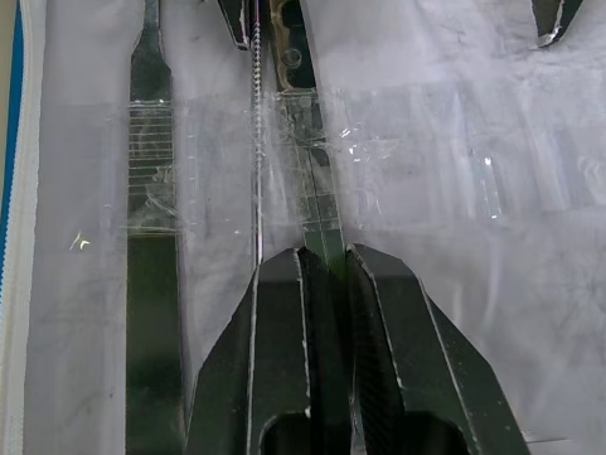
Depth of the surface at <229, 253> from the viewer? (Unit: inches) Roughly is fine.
The surface at <229, 253> sits about 4in away.
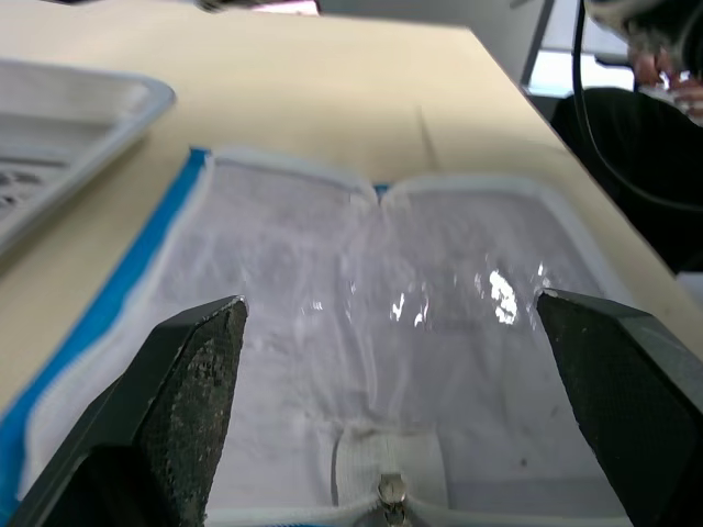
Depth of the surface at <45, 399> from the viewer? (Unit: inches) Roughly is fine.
The surface at <45, 399> sits about 4in away.
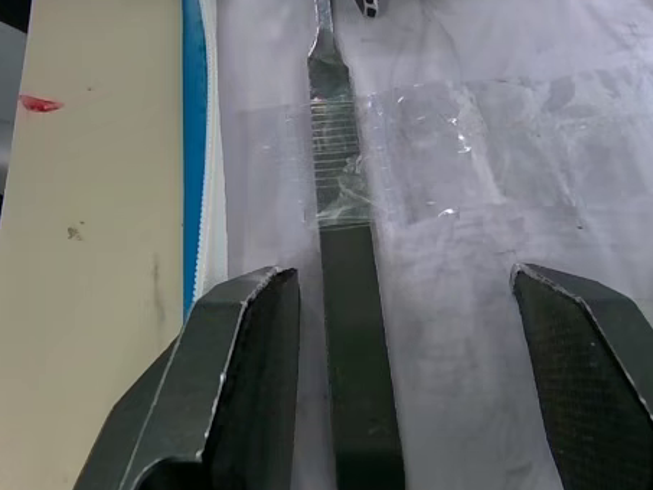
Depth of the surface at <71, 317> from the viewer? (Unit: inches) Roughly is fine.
The surface at <71, 317> sits about 4in away.
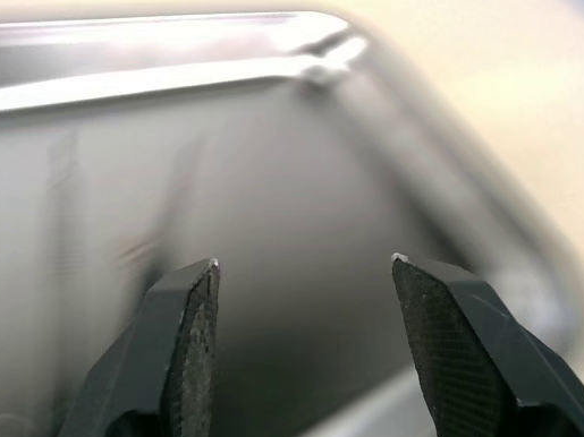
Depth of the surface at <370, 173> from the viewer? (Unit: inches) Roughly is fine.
The surface at <370, 173> sits about 9in away.
